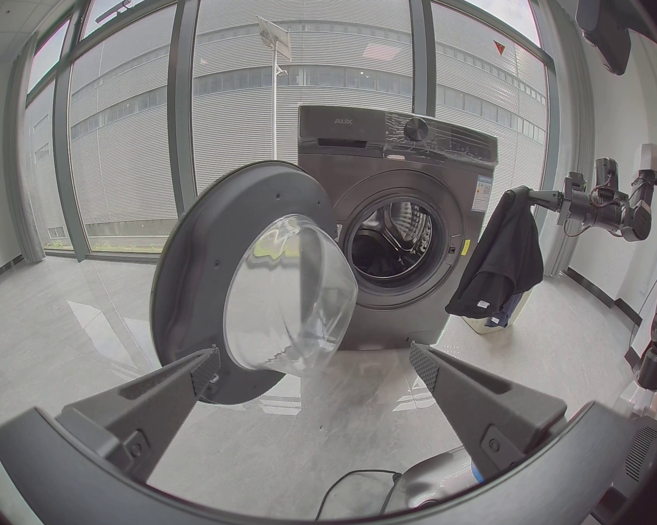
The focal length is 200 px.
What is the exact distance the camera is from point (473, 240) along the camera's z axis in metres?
0.580

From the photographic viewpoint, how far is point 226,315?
23.3cm

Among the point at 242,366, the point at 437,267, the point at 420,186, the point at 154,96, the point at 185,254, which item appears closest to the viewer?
the point at 185,254

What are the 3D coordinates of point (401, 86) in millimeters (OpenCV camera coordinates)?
(462, -1033, 915)

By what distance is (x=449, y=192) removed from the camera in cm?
51.1

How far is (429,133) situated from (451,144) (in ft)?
0.231

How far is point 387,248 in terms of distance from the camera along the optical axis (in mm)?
888

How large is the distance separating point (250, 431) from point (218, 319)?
1.703 feet

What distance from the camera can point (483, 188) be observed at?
19.77 inches

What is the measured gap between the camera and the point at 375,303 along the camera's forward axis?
676 millimetres

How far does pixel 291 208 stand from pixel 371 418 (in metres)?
0.665

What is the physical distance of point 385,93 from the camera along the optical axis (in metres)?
0.938

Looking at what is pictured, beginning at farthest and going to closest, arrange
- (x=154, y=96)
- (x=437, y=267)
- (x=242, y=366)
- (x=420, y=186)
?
(x=154, y=96) > (x=437, y=267) > (x=420, y=186) > (x=242, y=366)

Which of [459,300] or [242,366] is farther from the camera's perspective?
[459,300]

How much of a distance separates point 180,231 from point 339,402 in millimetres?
683

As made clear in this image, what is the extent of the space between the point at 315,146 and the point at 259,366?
490 mm

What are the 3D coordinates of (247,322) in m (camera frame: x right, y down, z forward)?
(-0.115, 0.087, 0.272)

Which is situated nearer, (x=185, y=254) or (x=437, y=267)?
(x=185, y=254)

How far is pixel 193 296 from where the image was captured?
0.183m

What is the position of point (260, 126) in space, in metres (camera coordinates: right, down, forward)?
(-0.388, -0.795, 0.994)

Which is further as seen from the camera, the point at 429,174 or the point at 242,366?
the point at 429,174

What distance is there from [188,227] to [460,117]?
5.330 feet

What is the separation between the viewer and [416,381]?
67.4 centimetres
